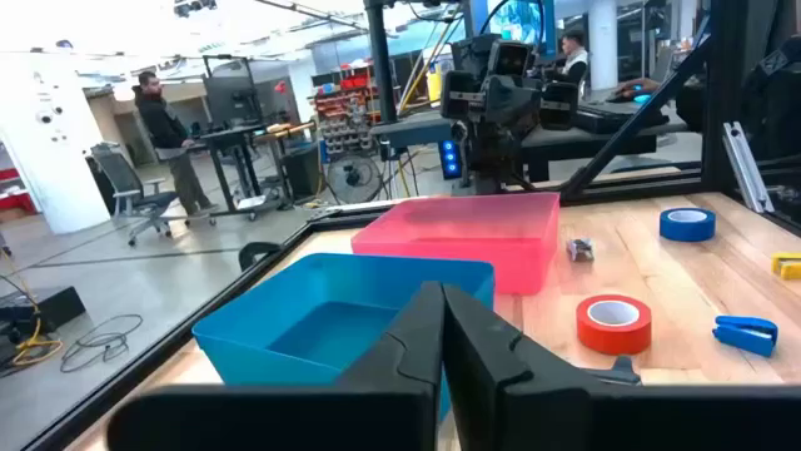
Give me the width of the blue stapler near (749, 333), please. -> 2.6 cm
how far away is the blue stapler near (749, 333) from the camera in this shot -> 31.9 cm
